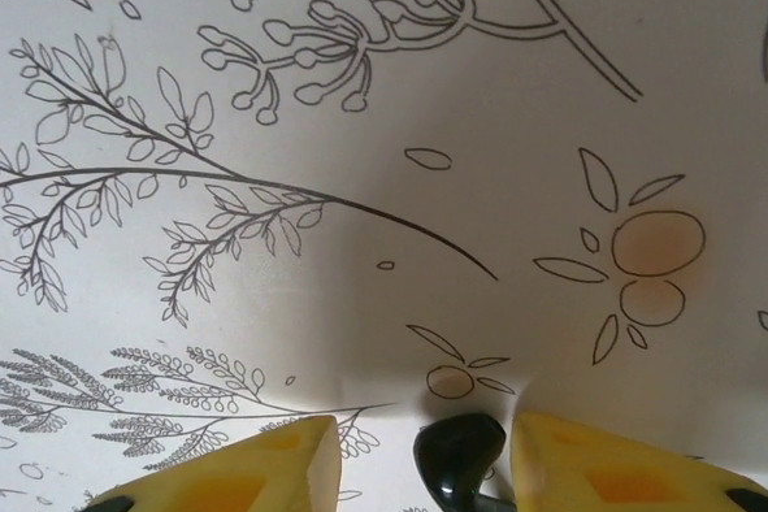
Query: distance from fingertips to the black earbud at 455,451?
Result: 0.6 cm.
